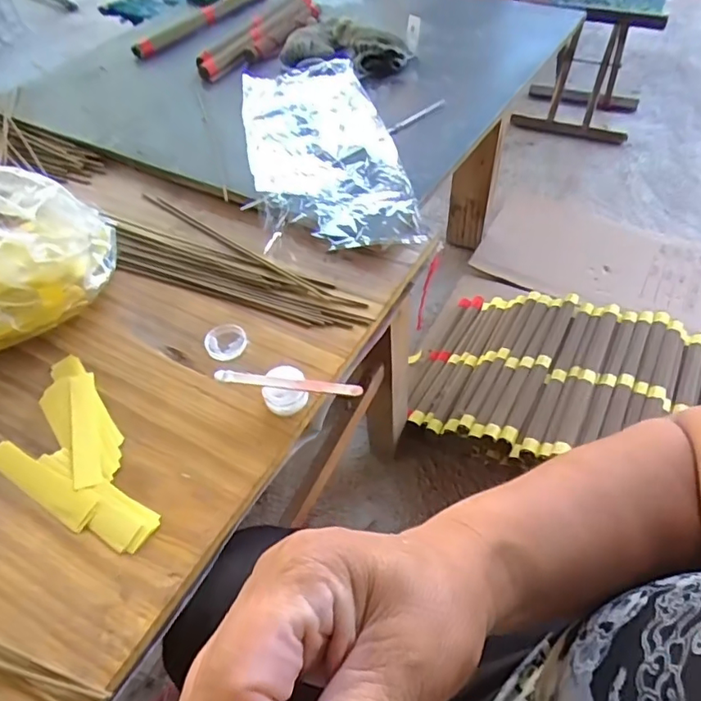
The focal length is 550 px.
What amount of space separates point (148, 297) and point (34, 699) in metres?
0.351

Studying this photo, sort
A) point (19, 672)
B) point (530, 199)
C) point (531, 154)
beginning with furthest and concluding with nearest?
point (531, 154), point (530, 199), point (19, 672)

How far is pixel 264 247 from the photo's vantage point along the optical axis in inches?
23.38

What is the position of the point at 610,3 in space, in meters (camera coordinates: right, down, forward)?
(0.634, -0.846, 1.347)

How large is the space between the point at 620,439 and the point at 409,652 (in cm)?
18.6

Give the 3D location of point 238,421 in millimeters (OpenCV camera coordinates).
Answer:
(-94, 59, 462)

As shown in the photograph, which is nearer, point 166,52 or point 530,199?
point 166,52

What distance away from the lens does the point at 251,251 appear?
0.596 metres

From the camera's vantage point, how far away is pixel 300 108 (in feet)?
2.388

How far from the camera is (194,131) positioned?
2.425 ft

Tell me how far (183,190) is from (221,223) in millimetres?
88

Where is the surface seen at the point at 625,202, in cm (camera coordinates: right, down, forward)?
(63.3, -34.1, 127.3)

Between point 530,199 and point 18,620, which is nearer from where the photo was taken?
point 18,620

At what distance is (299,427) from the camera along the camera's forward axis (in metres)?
0.456

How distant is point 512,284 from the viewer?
1.115 metres

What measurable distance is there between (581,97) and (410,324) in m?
1.020

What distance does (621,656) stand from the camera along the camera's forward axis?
0.196m

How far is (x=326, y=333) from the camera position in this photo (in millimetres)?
515

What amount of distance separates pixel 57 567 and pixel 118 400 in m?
0.141

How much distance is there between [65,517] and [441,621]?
35.0 cm

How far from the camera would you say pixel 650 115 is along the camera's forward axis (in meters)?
1.527

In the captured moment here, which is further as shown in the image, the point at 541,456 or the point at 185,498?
the point at 541,456

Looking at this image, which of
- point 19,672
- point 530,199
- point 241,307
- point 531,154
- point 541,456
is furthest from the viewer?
point 531,154
